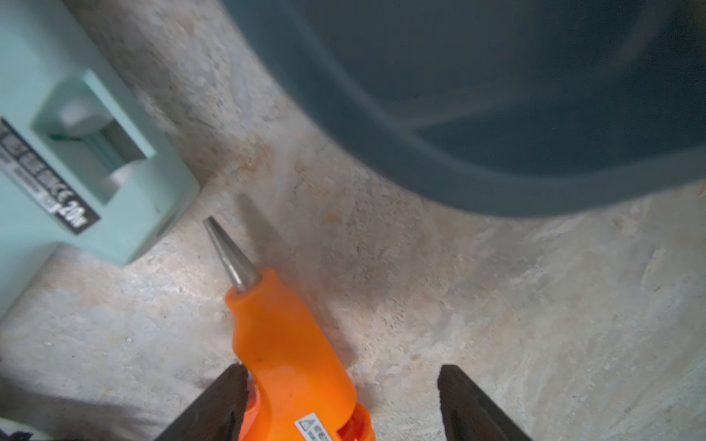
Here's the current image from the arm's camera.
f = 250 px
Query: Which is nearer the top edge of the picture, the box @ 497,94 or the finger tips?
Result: the box @ 497,94
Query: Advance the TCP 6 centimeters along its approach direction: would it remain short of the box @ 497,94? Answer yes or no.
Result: no
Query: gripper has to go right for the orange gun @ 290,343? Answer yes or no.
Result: no
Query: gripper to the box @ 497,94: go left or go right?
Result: right
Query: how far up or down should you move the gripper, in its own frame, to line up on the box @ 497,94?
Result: up by 9.0 centimeters
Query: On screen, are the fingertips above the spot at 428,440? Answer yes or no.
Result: yes
